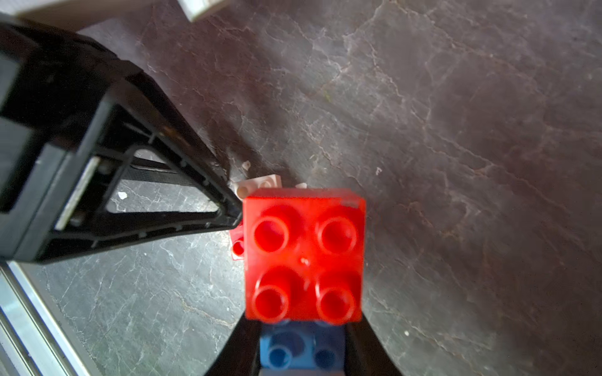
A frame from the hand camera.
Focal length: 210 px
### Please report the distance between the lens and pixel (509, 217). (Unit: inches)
5.9 in

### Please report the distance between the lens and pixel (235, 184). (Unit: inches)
6.2 in

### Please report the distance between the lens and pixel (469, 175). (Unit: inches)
6.0 in

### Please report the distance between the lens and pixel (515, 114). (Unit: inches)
5.9 in

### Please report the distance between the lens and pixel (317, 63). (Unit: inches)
6.6 in

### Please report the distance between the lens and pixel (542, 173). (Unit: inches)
5.8 in

